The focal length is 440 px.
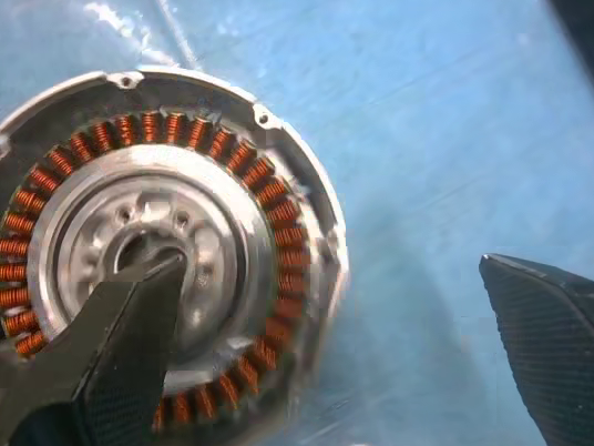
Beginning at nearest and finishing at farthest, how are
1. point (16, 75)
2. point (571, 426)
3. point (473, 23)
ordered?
point (571, 426) → point (16, 75) → point (473, 23)

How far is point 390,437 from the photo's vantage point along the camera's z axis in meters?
0.14

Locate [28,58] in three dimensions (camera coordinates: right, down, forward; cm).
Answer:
(-8.9, -5.5, 14.2)

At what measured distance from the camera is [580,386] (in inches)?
2.76

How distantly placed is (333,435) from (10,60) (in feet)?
0.54

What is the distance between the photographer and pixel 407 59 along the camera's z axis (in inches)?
6.22

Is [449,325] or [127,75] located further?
[449,325]

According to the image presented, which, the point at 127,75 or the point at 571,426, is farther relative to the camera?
the point at 127,75

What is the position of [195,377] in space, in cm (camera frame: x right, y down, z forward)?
(-2.5, 3.8, 10.7)

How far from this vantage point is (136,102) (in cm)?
11.0

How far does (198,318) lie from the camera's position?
108 millimetres

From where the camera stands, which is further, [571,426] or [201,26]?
[201,26]

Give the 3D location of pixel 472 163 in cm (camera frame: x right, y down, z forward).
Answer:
(6.3, -2.1, 15.8)

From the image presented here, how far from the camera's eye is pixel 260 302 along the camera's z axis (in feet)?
0.36

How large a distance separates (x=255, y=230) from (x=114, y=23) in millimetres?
92

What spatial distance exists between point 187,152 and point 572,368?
0.09 meters

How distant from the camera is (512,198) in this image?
0.522ft

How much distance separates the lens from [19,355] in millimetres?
103

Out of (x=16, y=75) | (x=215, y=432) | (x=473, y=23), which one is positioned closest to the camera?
(x=215, y=432)

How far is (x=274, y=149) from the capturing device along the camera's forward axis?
0.373 feet

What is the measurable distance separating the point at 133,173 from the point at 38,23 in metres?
0.08

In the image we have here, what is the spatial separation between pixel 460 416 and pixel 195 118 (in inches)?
5.09

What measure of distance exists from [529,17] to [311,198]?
0.400 ft
